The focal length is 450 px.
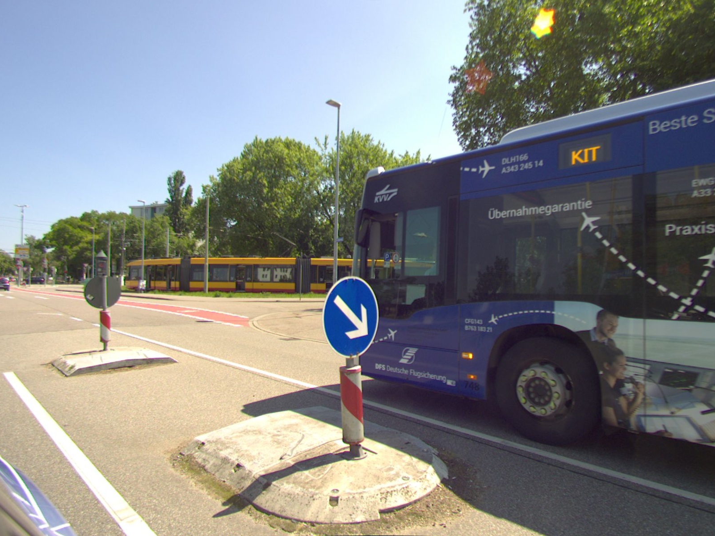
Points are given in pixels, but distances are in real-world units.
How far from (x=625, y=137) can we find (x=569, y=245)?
37.9 inches

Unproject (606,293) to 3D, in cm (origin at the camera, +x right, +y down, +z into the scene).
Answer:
(206, 21, 359)

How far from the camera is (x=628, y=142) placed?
3.57m

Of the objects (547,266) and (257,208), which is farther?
(257,208)

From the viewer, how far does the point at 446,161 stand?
4.87m

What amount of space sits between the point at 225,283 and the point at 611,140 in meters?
39.3

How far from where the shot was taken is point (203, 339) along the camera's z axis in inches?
453

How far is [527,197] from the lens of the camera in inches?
163

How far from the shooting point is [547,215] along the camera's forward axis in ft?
13.1

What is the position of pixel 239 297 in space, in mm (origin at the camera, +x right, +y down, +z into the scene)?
(-9179, 2232, 35110)

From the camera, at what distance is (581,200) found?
3779 mm

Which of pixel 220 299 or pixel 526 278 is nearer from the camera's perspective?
pixel 526 278

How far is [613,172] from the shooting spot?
363cm

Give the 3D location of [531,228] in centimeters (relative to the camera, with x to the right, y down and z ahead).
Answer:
(164, -36, 413)

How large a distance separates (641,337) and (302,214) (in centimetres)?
5120

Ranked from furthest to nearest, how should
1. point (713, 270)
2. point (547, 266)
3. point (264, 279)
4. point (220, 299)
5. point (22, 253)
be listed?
point (22, 253) > point (264, 279) > point (220, 299) > point (547, 266) > point (713, 270)

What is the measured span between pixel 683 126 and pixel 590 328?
5.52 feet

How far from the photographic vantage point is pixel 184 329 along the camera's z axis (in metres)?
14.0

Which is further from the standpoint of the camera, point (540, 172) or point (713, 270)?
point (540, 172)

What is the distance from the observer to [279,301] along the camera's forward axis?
31357mm

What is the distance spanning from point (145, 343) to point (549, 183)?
9617 millimetres

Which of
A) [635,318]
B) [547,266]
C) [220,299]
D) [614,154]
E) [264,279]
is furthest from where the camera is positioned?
[264,279]

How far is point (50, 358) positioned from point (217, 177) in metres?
57.6
